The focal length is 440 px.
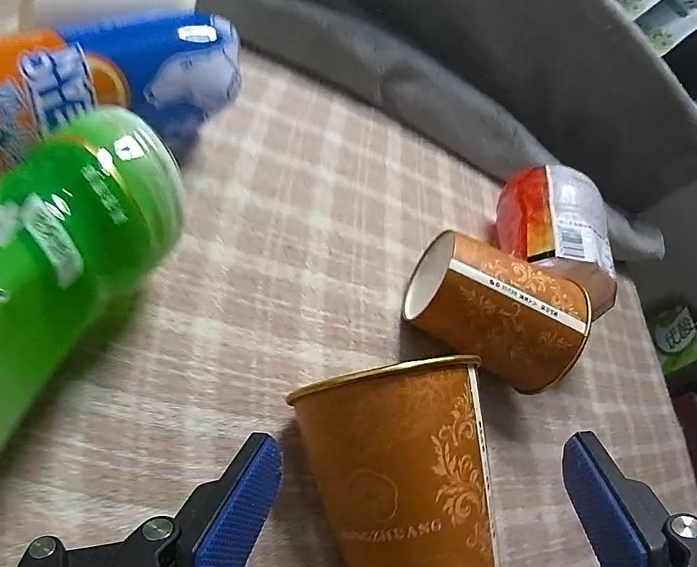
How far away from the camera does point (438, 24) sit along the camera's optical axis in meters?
0.319

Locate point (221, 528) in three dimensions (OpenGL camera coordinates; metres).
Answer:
(-0.028, -0.049, -0.079)

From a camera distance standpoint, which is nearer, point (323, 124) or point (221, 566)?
point (221, 566)

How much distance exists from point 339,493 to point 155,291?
0.108 metres

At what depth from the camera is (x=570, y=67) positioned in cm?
33.3

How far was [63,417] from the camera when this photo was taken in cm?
12.7

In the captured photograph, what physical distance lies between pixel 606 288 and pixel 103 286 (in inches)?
10.29

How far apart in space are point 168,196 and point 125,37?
0.273 ft

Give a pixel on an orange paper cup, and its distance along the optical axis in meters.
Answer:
[407,481], 0.119 meters

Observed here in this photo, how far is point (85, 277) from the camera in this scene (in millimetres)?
111

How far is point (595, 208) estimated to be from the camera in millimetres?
266

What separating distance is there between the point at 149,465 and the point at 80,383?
1.49 inches

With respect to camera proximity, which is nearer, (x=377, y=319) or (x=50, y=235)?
(x=50, y=235)

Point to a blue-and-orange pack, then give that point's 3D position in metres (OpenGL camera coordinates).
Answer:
[101, 72], at (-0.100, 0.083, -0.140)

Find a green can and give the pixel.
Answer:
(16,280)

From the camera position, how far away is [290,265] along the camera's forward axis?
21.6cm

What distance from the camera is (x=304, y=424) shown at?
0.140m

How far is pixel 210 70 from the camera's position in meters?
0.175

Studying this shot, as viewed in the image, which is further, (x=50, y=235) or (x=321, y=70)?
(x=321, y=70)

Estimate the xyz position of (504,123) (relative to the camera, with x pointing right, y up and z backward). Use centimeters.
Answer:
(12.9, 14.0, -34.8)
